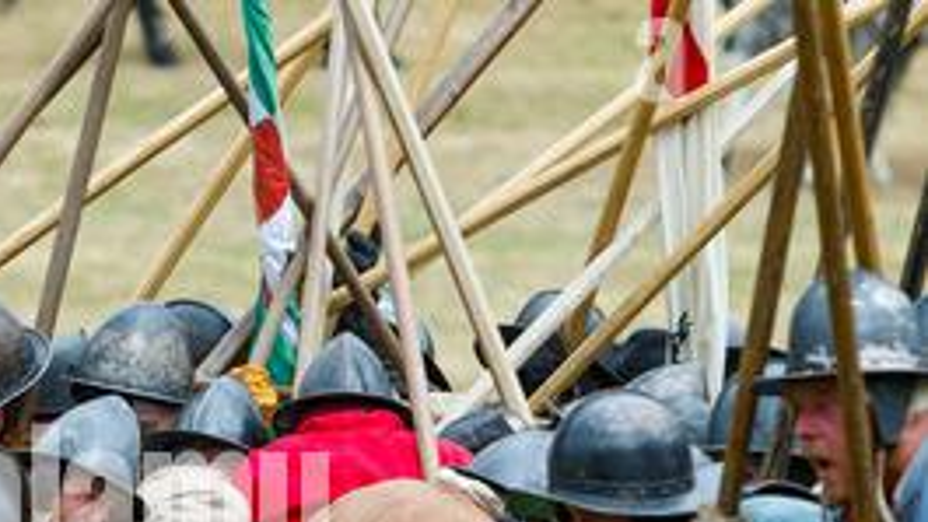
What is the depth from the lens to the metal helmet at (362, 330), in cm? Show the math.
Edge pixels: (337, 314), (450, 383)
Physical span parallel to the image plane ≈ 34.5 cm
Span in the image = sqrt((450 - 337)^2 + (383 - 314)^2) = 132 px
Focal length ≈ 9550 px
Depth = focal length * physical span / span in the image = 9550 * 34.5 / 132 = 2496.0 cm
